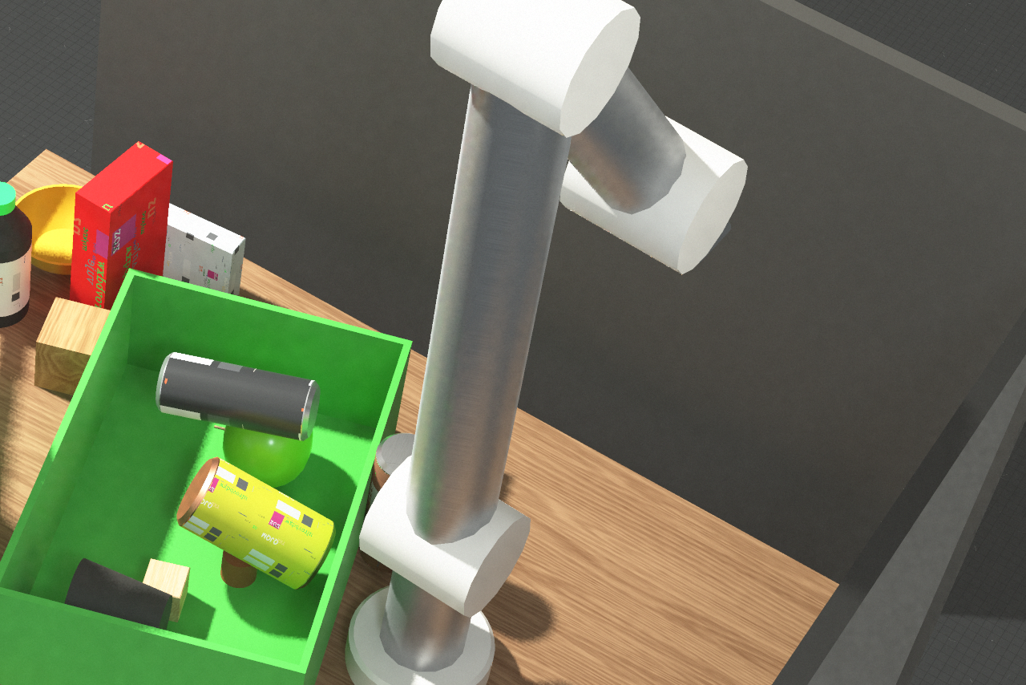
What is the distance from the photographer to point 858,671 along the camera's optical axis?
212.7cm

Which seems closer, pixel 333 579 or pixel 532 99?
pixel 532 99

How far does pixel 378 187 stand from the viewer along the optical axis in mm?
2609

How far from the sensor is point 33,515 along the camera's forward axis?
2.231 metres

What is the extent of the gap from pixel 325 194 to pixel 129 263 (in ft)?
0.851

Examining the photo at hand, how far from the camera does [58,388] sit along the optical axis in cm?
246.6

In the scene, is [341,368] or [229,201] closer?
[341,368]

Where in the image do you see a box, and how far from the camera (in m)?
[120, 224], 2.412 m

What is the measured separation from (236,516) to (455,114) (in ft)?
1.493

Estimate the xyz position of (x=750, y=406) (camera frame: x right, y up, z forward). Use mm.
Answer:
(220, -59, 2523)

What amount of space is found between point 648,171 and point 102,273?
700mm

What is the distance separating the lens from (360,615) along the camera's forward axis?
230.5 centimetres

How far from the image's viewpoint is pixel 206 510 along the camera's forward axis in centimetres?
226.7

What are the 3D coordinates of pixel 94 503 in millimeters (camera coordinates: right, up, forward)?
(-365, -140, 2384)

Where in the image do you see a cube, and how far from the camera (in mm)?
(66,344), 2431 mm

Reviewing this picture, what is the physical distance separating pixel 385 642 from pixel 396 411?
0.250m

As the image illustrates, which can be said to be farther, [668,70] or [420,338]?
[420,338]

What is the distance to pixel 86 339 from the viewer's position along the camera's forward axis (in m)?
2.438

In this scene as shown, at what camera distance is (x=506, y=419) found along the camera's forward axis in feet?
6.738
